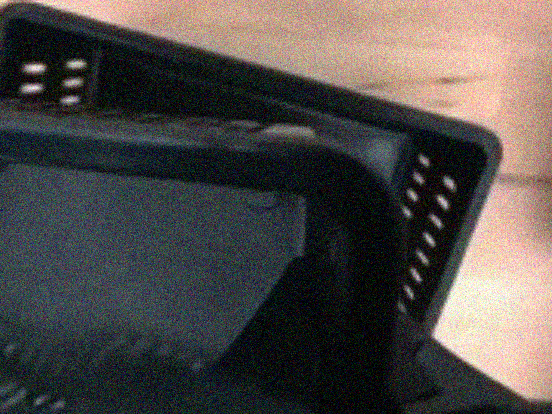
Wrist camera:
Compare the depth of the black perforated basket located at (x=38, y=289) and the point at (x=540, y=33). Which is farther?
point at (x=540, y=33)
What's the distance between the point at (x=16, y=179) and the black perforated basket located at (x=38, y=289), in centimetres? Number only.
3.5
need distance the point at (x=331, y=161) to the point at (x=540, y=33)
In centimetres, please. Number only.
19.6
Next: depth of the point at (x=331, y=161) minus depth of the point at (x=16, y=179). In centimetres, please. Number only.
-9.3
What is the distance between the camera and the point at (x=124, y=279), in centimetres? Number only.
17.1
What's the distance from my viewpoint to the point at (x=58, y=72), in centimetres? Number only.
21.5
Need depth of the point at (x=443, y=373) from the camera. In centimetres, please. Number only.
6.6
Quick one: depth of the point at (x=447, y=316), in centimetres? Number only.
26.7
